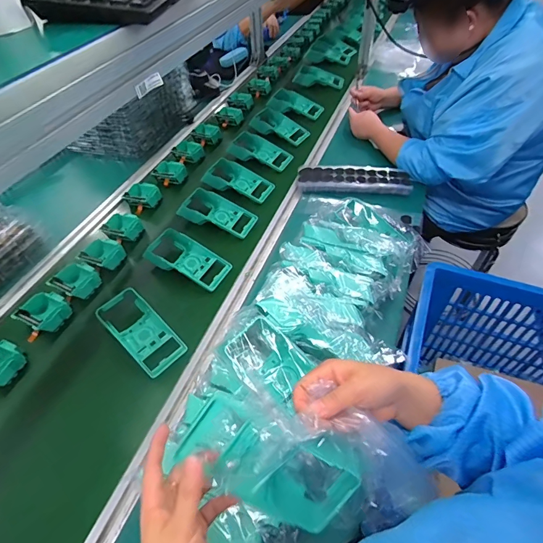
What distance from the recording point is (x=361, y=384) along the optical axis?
0.352 meters

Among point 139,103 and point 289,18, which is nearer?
point 139,103

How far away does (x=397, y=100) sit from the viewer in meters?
1.165

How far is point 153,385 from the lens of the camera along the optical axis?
739mm

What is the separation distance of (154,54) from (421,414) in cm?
46.7

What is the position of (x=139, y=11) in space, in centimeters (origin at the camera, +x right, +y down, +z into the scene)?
(-11.8, -23.4, 32.8)

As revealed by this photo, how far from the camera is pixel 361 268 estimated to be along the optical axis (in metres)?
0.680

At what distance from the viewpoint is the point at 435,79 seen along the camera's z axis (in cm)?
110.3

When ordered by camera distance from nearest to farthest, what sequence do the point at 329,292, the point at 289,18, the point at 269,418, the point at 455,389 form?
the point at 455,389
the point at 269,418
the point at 329,292
the point at 289,18

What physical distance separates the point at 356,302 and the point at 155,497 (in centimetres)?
42.8

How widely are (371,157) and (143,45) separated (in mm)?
829

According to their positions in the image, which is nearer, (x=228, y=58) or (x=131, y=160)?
(x=131, y=160)

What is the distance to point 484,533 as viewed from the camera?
9.79 inches

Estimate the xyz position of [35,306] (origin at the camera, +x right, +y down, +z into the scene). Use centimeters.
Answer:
(-46.9, 7.0, 72.5)

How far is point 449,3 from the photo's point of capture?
0.857 meters

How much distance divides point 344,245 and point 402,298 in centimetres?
15.9

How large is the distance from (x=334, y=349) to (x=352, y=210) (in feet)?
1.366

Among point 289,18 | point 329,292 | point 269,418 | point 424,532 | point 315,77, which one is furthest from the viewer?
point 289,18

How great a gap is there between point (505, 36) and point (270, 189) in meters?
0.676

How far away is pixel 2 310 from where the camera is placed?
75.5cm

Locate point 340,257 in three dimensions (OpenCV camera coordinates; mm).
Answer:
(133, -27, 701)

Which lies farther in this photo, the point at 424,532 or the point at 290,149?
the point at 290,149

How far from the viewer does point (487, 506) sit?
0.269 meters
